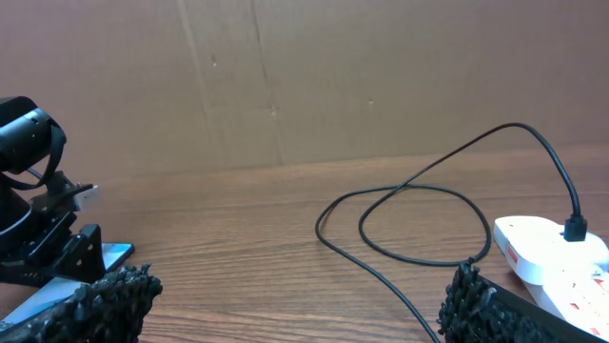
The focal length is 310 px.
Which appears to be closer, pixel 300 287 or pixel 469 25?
pixel 300 287

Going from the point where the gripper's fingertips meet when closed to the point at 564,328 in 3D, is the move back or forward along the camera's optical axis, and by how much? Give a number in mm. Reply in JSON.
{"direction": "back", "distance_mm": 35}

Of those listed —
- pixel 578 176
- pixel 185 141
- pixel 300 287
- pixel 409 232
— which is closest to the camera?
pixel 300 287

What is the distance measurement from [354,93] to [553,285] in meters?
0.414

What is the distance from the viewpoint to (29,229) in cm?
32.4

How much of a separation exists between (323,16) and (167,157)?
0.450m

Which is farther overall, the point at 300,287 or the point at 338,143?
the point at 338,143

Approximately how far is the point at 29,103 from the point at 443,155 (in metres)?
0.613

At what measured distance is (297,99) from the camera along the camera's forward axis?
59.8 centimetres

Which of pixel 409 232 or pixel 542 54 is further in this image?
pixel 542 54

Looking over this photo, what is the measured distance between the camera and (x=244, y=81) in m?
0.601

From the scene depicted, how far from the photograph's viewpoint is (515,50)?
50.1 cm

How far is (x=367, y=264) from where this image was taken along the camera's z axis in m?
0.357

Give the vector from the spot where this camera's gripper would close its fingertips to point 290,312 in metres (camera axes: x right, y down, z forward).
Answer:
(-0.011, 0.110, 0.219)

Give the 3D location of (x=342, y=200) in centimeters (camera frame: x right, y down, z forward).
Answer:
(6.5, 4.9, 49.3)

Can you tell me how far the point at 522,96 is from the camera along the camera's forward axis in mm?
527

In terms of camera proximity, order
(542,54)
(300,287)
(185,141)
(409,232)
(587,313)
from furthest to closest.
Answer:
1. (185,141)
2. (542,54)
3. (409,232)
4. (300,287)
5. (587,313)

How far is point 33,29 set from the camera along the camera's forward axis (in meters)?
0.629

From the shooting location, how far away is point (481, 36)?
19.75 inches

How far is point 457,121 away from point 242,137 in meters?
0.420

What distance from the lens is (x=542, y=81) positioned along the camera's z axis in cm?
51.3

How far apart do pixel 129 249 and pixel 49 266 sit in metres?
0.126

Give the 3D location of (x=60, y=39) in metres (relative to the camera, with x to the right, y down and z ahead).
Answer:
(-0.496, -0.268, 0.628)

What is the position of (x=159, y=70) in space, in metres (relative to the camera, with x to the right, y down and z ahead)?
(-0.288, -0.200, 0.621)

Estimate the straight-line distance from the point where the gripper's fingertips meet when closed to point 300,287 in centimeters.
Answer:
26.5

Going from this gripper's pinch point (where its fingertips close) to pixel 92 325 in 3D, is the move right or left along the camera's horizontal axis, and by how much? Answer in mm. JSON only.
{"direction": "left", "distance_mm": 47}

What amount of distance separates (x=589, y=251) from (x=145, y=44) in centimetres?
72.3
